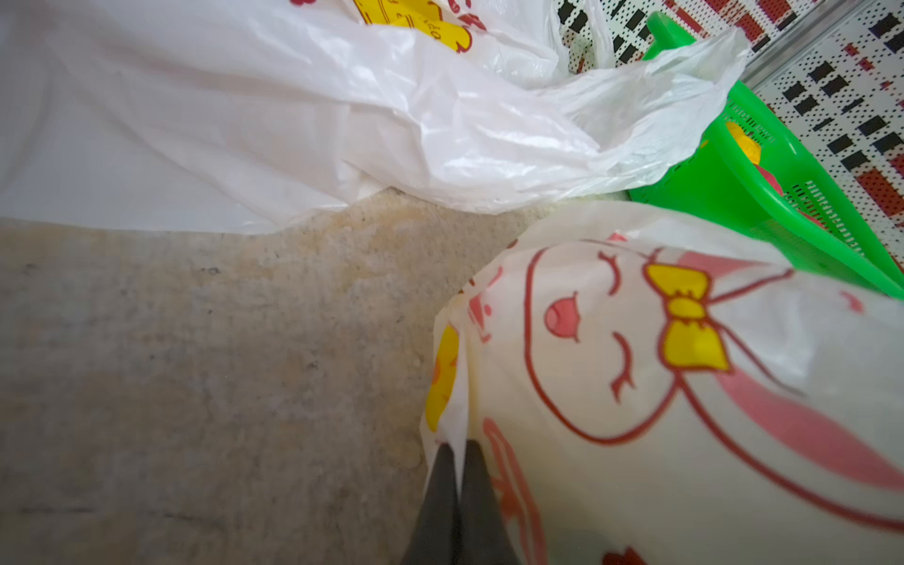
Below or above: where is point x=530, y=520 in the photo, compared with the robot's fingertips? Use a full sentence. In the photo, point x=530, y=520 is below the robot's fingertips.
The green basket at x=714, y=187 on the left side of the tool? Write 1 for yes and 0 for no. 0
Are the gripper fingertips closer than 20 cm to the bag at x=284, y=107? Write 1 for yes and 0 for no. 1
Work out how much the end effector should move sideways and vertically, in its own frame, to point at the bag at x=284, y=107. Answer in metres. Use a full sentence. To center the bag at x=284, y=107 on the tool axis, the gripper moves 0.052 m left and 0.088 m up.
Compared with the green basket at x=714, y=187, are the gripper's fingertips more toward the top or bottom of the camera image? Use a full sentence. The gripper's fingertips are closer to the bottom edge than the green basket at x=714, y=187.
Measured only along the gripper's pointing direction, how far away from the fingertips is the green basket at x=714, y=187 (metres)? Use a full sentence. The remaining forward travel before the fingers are even with the green basket at x=714, y=187 is 0.187 m.
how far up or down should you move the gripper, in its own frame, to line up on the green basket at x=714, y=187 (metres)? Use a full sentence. For the arm to point straight at the green basket at x=714, y=187, its up/down shift in gripper coordinates is 0.037 m up.
